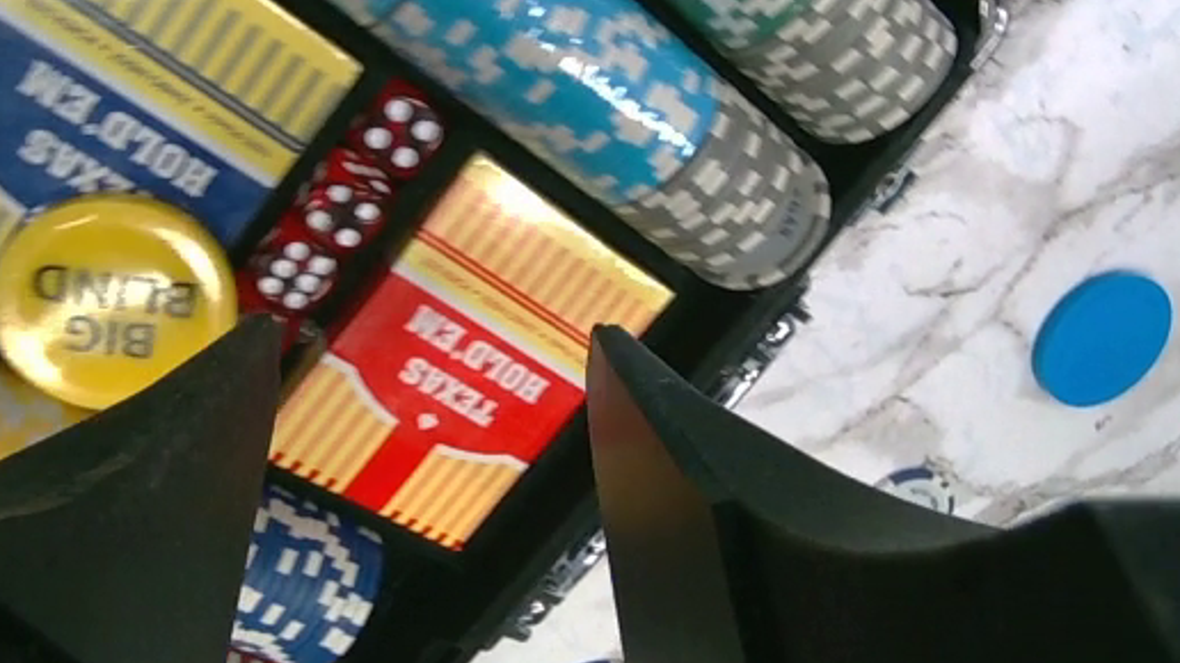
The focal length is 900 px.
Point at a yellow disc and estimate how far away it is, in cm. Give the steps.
Location: (110, 289)
Edges: (5, 358), (201, 227)
Span in the image = sqrt((201 - 5)^2 + (358 - 227)^2) = 236 px
Real span ≈ 4.9 cm
Distance = focal length * real span / span in the image = 900 * 4.9 / 236 = 18.7 cm
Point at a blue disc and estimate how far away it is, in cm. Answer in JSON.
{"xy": [1107, 330], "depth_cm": 30.1}
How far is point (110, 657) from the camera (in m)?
0.08
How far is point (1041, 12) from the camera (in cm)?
25.3
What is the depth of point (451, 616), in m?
0.24
